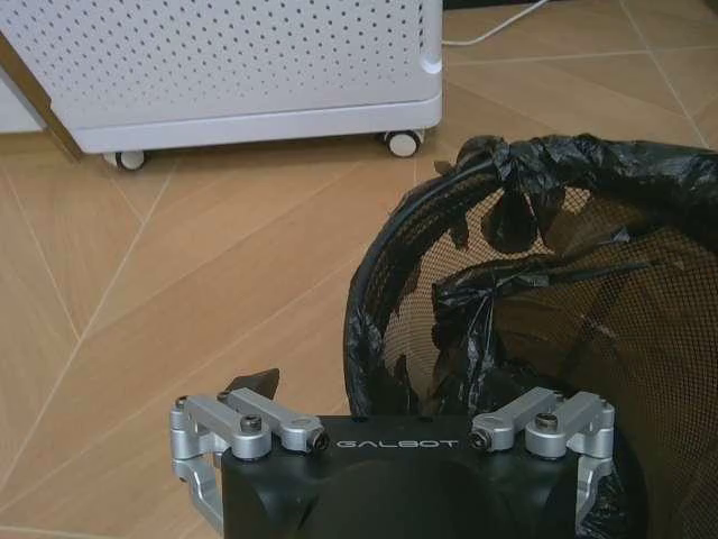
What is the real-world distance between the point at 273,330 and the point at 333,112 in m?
0.313

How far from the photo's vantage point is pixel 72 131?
671 mm

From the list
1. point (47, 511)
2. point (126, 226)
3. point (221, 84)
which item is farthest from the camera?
point (126, 226)

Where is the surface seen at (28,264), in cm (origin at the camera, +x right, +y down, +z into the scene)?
(-48.3, -2.1, 63.5)

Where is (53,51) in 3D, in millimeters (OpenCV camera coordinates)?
(-401, -297, 569)

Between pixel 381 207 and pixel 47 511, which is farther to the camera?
pixel 381 207

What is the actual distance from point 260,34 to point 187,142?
217 mm

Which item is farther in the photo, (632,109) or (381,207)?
(632,109)

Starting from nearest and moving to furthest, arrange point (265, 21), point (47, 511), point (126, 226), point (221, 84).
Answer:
point (47, 511) < point (265, 21) < point (221, 84) < point (126, 226)

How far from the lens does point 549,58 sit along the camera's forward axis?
0.797 m

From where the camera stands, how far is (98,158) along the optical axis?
779 mm

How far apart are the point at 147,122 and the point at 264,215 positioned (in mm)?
223

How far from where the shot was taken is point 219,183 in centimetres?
69.4

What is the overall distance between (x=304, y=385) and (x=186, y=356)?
14.9cm

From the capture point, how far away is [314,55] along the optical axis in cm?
54.9

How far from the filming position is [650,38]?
0.795 m

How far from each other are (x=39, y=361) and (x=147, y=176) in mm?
334

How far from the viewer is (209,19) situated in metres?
0.521

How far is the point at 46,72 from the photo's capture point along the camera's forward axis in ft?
1.949

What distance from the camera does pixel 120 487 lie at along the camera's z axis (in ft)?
1.416

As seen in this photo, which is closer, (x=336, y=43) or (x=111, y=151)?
(x=336, y=43)

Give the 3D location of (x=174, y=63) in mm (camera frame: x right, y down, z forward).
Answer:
(-243, -281, 569)

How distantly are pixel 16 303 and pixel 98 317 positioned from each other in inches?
5.25
